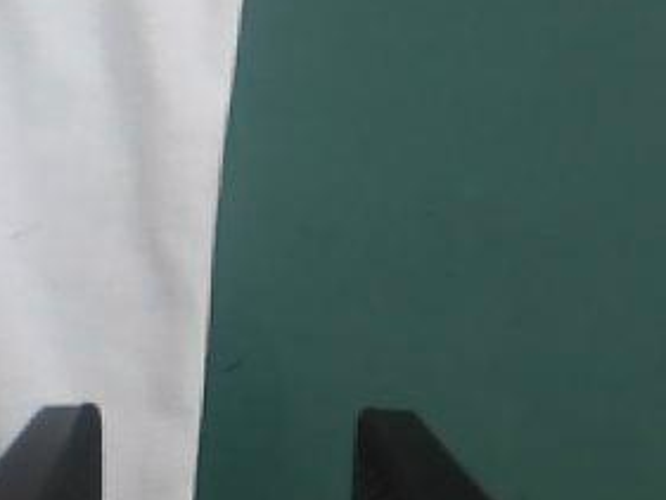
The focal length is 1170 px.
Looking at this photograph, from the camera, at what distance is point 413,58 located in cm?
34.4

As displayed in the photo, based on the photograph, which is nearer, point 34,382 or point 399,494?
point 399,494

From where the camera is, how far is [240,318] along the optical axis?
329mm

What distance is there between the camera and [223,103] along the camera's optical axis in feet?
1.091

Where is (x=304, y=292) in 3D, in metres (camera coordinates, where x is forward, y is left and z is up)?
(0.333, 0.008, -0.012)

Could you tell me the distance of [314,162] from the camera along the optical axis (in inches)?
13.24

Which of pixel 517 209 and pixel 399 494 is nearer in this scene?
pixel 399 494

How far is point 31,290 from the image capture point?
12.50 inches

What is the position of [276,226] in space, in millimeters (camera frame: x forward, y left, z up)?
(333, 16, 7)

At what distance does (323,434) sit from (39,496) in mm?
237

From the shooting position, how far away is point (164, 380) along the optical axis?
323mm

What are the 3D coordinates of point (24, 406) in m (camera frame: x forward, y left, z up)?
(0.316, 0.084, -0.043)

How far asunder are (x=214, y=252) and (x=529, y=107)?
0.102 m

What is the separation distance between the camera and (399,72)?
1.125 ft

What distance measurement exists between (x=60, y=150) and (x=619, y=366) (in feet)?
0.553

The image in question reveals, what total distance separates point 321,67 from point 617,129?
0.088 metres

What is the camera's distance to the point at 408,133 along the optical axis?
342mm

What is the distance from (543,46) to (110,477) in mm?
176

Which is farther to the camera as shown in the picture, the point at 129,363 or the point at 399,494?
the point at 129,363

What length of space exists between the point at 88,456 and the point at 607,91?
272 mm

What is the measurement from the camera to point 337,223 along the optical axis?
0.336 m
